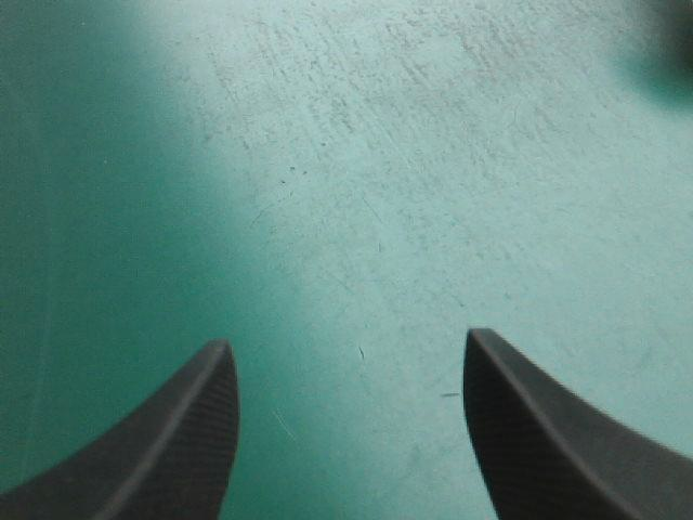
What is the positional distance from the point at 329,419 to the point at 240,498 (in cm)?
5.6

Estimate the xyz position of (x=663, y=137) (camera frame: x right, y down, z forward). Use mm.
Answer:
(208, -63, 351)

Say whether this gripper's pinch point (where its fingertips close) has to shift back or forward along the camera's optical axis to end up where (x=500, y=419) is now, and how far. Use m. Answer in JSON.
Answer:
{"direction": "back", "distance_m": 0.025}

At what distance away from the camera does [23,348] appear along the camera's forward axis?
331 millimetres

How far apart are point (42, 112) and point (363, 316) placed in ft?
1.120

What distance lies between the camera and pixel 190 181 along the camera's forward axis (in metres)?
0.389

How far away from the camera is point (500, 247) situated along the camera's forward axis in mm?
321

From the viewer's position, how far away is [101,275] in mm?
353

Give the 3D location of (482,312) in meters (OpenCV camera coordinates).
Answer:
(0.078, 0.044, 0.299)

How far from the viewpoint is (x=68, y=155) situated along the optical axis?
1.389 ft

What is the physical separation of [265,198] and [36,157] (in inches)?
7.89

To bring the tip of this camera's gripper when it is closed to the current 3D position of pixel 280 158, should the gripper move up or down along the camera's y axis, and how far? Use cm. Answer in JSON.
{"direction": "up", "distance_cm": 8.6}

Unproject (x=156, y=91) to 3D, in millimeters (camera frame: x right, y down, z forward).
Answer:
(-156, -120, 453)

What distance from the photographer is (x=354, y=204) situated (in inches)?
14.00

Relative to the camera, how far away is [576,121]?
0.368 meters

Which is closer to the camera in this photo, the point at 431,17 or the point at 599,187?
the point at 599,187

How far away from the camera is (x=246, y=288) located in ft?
1.085

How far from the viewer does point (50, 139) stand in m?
0.438

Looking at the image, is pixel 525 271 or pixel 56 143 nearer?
pixel 525 271

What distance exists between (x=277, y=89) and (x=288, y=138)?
0.187 feet

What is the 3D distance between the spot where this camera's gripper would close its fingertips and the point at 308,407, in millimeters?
176

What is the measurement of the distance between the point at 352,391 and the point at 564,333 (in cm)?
11.7

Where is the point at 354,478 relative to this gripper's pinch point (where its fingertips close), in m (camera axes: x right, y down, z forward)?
(0.004, 0.087, 0.141)

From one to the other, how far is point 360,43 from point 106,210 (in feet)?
0.791
